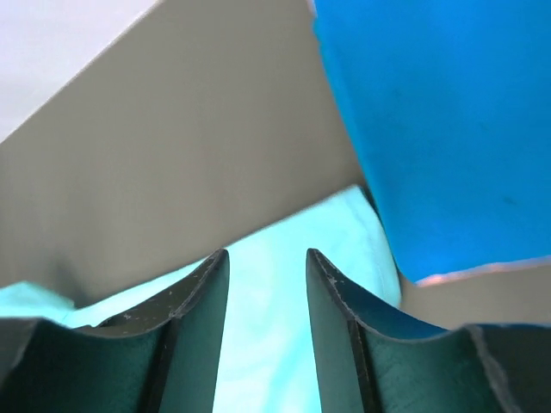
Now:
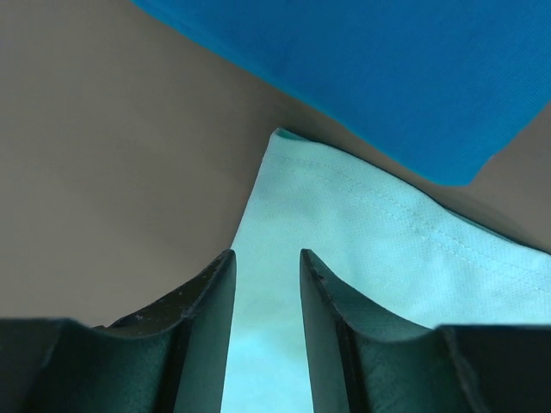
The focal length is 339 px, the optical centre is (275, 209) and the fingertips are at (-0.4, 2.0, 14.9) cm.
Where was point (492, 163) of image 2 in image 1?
[435, 285]
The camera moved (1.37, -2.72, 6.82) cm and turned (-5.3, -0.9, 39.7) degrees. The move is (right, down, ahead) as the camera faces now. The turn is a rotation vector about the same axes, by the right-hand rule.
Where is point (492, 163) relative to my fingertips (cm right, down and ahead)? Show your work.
Match in image 1: (435, 285)
Lens distortion: small
Without the rotation = (435, 285) rotated by (5.3, 0.9, -39.7) degrees = (442, 134)
Disparity in x = 442 - 492 = -50 px
Pixels from centre = 442 - 275 = 167 px
Depth = (focal length × move right - pixels from centre × move ahead) / disparity = (339 × 1.37 - 167 × 6.82) / (-50) = (464.43 - 1138.94) / (-50) = -674.51 / (-50) = 13.5 cm
Right of the camera ≈ 8.8 cm
Down from the camera ≈ -1.8 cm
From the fingertips = (right, down, depth) - fingertips = (8.8, -1.8, 13.5) - (-0.4, 2.0, 14.9) = (9.2, -3.8, -1.4) cm
Is that point where the fingertips would close? no
